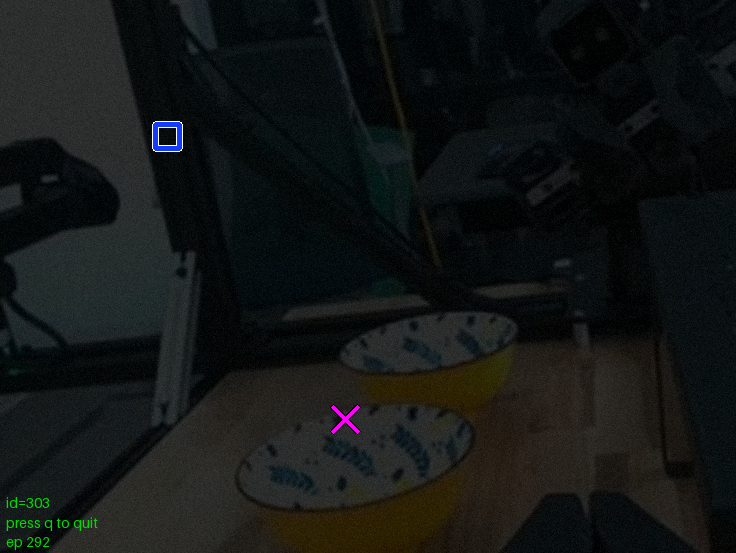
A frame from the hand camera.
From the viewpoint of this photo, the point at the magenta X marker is 52.8 centimetres away.
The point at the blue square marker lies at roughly 78.4 centimetres from the camera.
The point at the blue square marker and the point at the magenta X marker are 34.9 centimetres apart.
